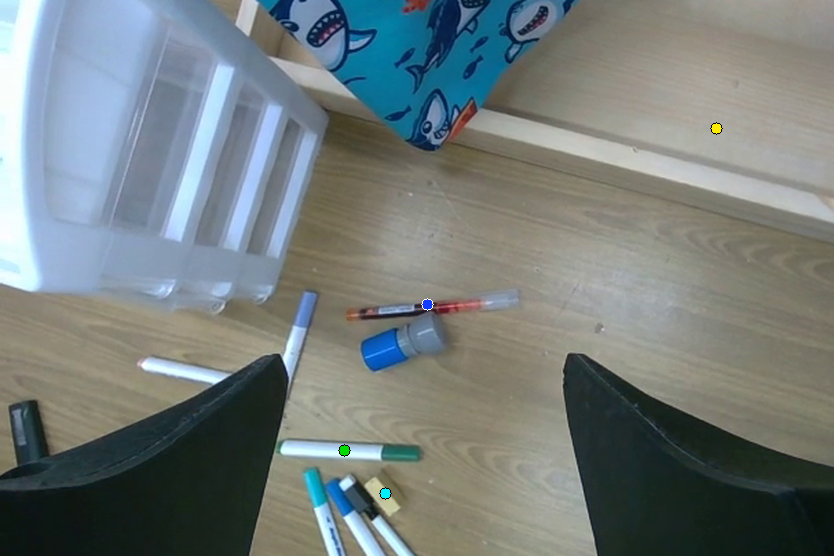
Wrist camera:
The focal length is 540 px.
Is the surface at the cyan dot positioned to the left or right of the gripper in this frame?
left
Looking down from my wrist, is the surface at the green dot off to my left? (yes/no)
yes
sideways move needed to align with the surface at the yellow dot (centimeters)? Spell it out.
right: twenty-two centimetres
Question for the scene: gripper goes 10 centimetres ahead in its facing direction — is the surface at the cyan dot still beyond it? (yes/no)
no
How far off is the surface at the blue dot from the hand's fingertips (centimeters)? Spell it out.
twenty-nine centimetres
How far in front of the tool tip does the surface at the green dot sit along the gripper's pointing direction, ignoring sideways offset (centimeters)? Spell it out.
eleven centimetres
